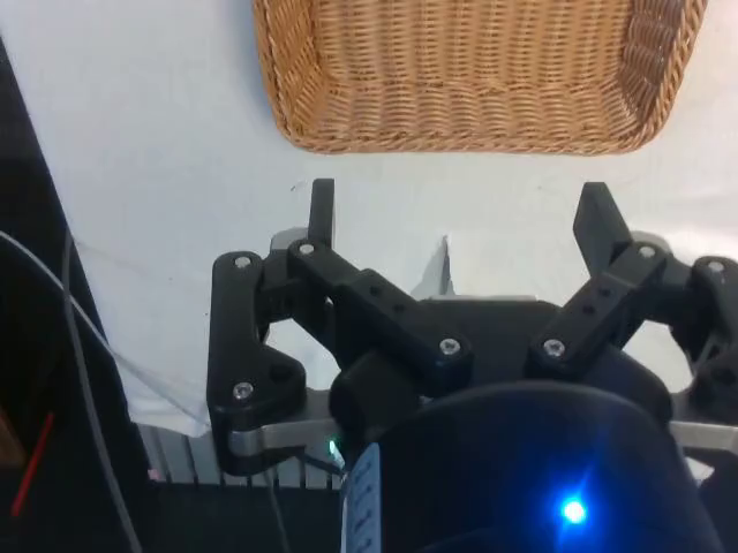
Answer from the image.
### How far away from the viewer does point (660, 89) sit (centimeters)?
51.5 centimeters

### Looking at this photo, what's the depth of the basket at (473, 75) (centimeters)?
55.7 centimeters

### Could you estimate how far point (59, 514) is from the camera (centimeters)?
137.5 centimeters

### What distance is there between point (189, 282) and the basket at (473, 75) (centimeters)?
37.6 centimeters

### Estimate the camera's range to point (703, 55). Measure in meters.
0.549 meters

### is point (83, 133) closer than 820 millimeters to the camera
yes

